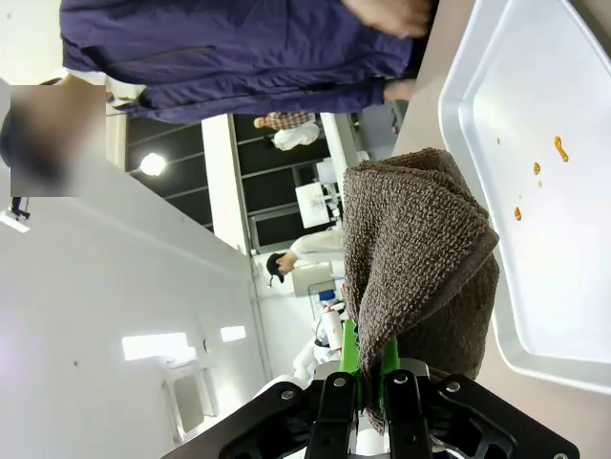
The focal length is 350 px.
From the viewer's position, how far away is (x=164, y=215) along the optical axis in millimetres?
3314

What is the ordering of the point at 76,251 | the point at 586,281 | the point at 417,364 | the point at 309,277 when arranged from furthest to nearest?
1. the point at 309,277
2. the point at 76,251
3. the point at 586,281
4. the point at 417,364

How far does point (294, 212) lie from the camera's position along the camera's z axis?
5.79 metres

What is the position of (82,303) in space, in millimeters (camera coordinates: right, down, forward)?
(-1360, 396, 1860)

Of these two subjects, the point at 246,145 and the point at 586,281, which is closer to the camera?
the point at 586,281

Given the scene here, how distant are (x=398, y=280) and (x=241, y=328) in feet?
15.59

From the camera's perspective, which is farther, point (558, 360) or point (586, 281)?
point (558, 360)

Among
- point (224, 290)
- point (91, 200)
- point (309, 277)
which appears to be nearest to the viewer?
point (91, 200)

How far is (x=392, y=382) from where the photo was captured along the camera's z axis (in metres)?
0.10

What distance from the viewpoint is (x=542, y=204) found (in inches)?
10.83

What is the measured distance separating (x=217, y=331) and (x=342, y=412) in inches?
157.65

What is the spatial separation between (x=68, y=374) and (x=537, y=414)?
81.94 inches

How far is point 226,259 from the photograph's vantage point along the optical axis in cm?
487.3

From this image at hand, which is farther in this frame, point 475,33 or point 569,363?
point 475,33

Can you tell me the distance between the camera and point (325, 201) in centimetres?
548.1

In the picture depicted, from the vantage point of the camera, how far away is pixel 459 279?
0.342ft

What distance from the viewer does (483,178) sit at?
1.275 ft

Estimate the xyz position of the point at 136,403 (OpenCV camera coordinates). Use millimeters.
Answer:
(-1148, 1135, 2064)

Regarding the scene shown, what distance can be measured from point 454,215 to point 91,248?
2.46 m

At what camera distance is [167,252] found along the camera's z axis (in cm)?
318.9

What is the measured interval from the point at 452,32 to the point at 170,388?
2.92m

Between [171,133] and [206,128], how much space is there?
64.1 cm

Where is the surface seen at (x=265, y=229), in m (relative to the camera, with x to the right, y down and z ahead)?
(-0.576, -0.183, 5.759)
